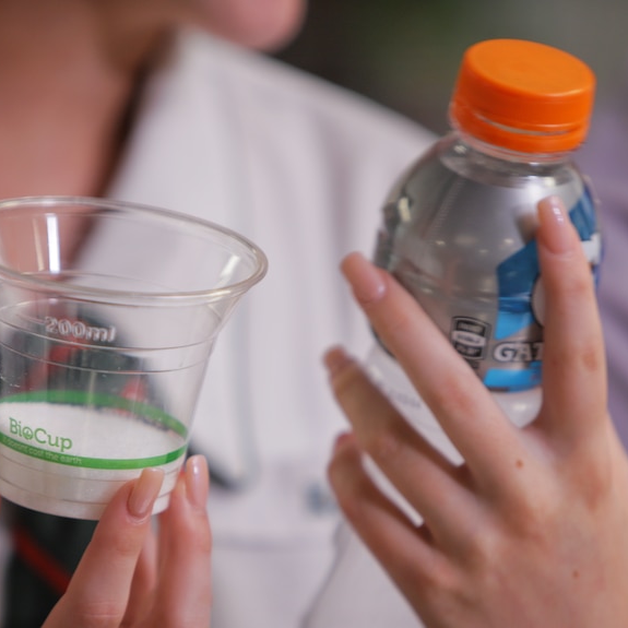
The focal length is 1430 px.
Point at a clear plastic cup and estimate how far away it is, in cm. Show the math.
Position in the image: (96, 339)
Edges: (57, 513), (127, 203)
Span in pixels = √((127 - 57)² + (513 - 203)²) = 318 px
Physical span ≈ 9.0 cm
Distance from the camera = focal length × physical span / span in pixels = 1430 × 9.0 / 318 = 40.5 cm
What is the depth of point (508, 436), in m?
0.428
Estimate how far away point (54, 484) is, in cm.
39.9
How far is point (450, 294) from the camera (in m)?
0.440
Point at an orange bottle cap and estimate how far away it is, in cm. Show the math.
Position in the image: (523, 96)
Edges: (455, 84), (591, 108)
Span in pixels = √((591 - 455)² + (108 - 84)²) = 138 px
Physical span ≈ 4.1 cm
Distance from the camera = focal length × physical span / span in pixels = 1430 × 4.1 / 138 = 42.5 cm
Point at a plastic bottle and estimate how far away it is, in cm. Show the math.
Position in the image: (488, 220)
Edges: (439, 449), (531, 43)
Span in pixels = √((531 - 439)² + (449 - 43)²) = 416 px
Physical span ≈ 12.8 cm
Distance from the camera = focal length × physical span / span in pixels = 1430 × 12.8 / 416 = 44.0 cm
